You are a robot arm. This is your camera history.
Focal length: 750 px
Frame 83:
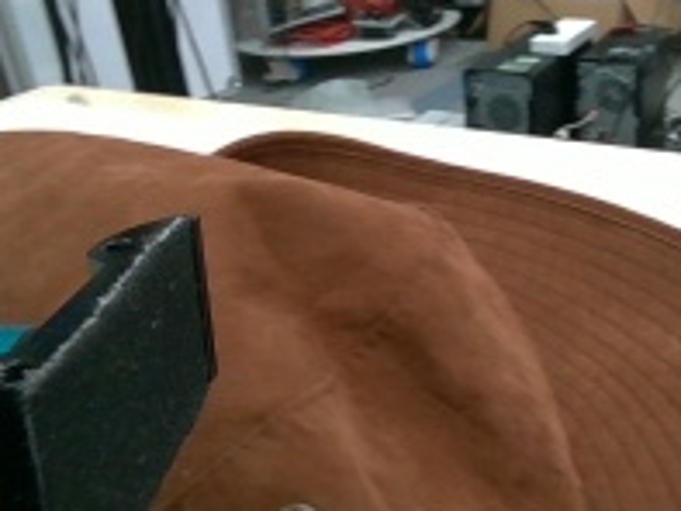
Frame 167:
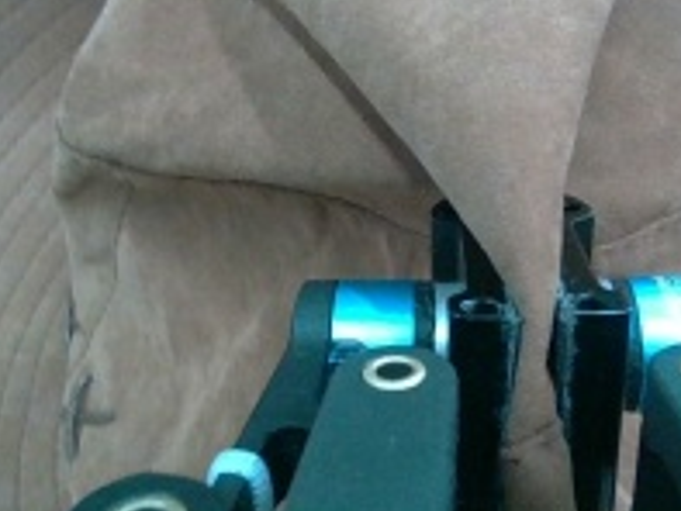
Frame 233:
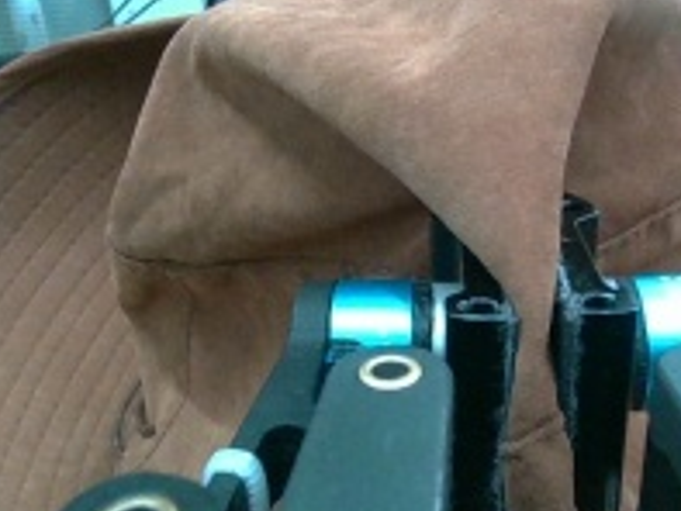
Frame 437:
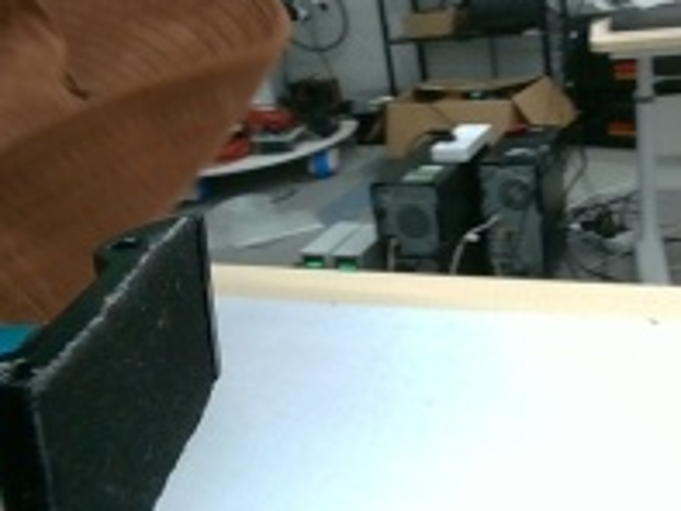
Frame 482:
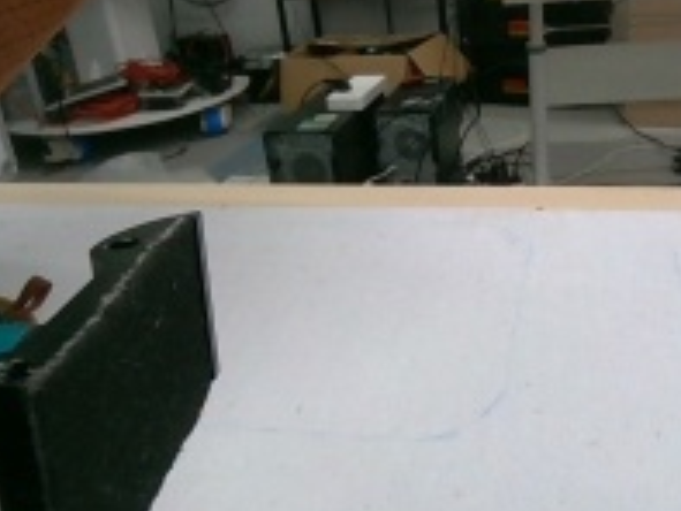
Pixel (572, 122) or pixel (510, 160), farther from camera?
pixel (572, 122)
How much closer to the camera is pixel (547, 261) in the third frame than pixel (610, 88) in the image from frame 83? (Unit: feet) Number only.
5.2
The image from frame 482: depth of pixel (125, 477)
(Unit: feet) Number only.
0.3
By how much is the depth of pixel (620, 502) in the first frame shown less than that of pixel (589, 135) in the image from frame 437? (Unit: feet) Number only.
9.0
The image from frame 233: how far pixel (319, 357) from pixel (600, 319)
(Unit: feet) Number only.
0.1
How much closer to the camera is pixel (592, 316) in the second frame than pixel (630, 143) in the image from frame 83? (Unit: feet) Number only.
5.3
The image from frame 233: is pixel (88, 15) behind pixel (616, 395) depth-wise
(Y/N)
Y.
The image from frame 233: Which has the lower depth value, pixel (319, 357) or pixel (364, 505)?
pixel (364, 505)
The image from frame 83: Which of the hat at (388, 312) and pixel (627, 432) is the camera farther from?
pixel (627, 432)
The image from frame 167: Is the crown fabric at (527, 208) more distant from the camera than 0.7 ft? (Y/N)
N.
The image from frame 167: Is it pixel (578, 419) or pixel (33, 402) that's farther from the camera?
pixel (33, 402)
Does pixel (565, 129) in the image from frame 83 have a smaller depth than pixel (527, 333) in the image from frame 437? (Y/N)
N.
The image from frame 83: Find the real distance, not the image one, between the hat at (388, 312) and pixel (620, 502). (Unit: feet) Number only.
0.3
